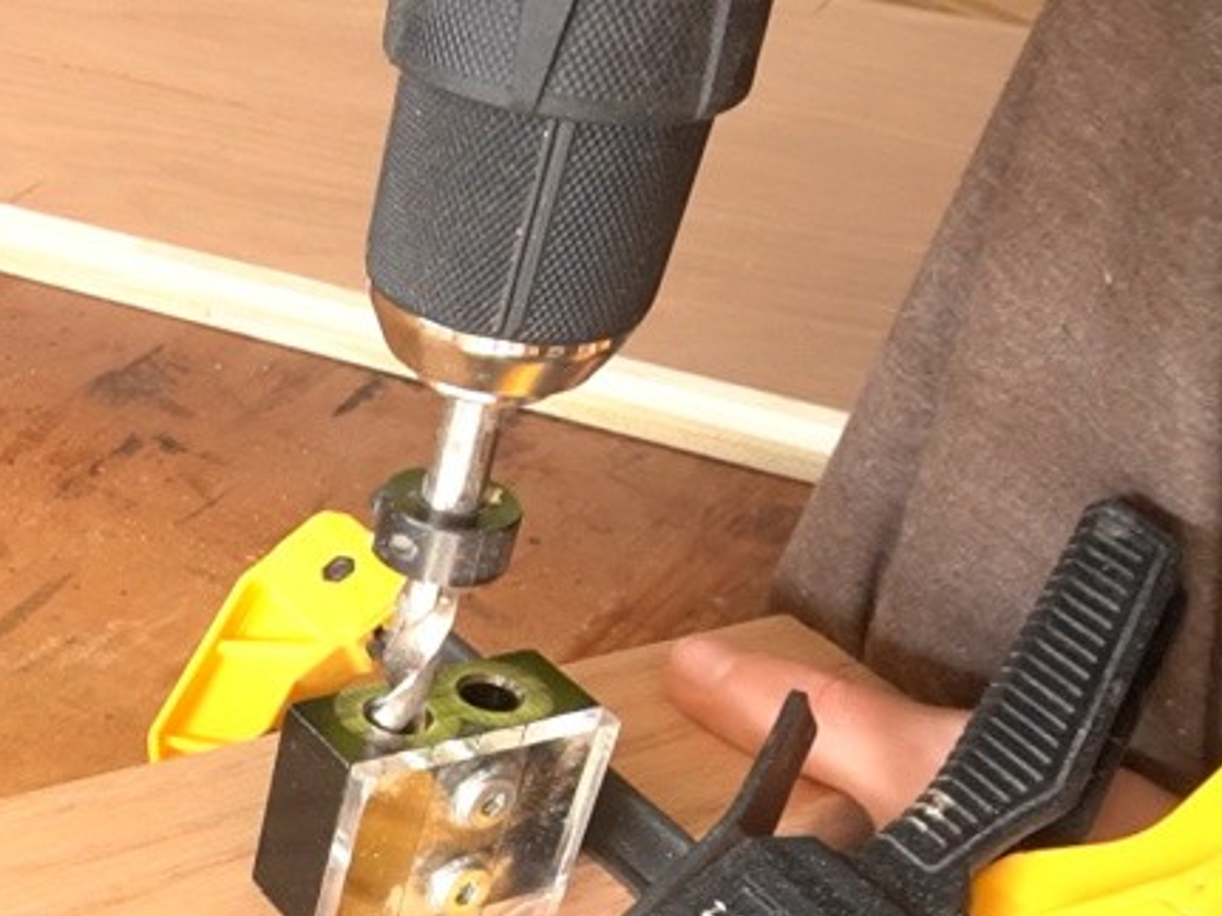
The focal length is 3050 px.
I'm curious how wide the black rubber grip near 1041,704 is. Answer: My estimate is 20 millimetres.
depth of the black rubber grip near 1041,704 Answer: Maybe 475 millimetres.
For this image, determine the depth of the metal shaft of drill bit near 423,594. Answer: Roughly 421 millimetres.
